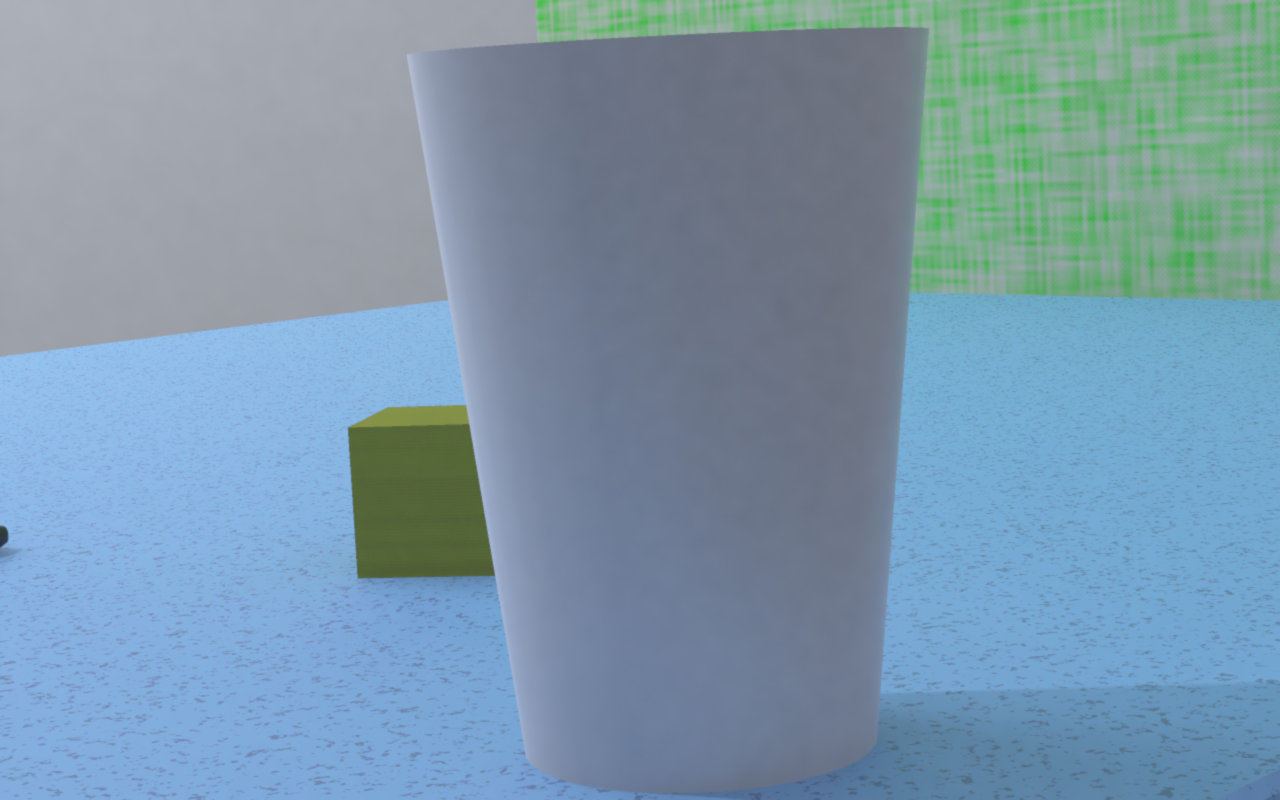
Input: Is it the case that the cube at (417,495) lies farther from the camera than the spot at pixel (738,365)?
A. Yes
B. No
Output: A
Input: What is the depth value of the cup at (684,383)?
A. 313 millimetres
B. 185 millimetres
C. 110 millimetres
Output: A
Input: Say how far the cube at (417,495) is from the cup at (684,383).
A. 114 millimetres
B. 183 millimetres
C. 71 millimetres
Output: B
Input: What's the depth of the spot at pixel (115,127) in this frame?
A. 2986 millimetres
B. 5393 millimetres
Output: A
